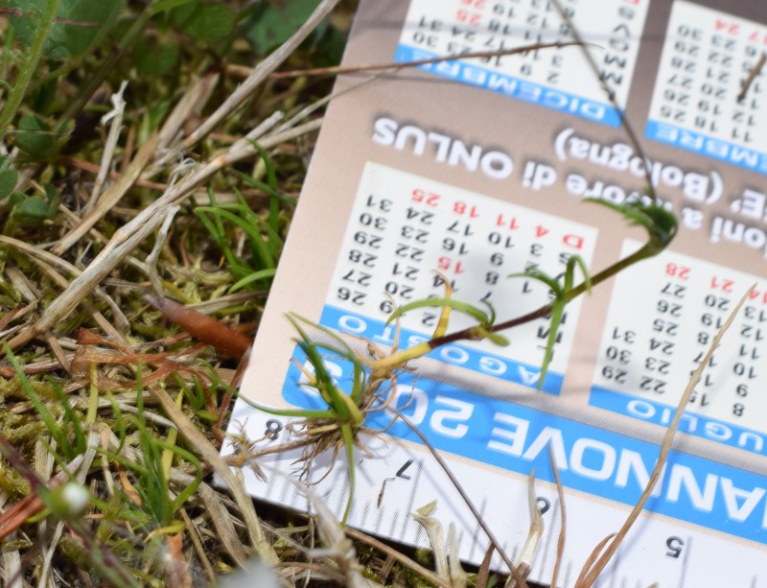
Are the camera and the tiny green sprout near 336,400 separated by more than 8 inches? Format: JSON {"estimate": false}
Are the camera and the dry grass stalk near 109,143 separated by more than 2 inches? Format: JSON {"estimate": true}
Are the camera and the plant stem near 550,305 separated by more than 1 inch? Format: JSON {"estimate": true}
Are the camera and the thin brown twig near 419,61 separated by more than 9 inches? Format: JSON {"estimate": false}
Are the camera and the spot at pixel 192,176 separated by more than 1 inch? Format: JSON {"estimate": true}
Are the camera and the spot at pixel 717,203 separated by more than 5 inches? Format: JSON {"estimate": false}
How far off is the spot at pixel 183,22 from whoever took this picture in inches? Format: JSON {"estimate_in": 3.7}
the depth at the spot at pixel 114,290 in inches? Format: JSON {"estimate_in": 3.4}
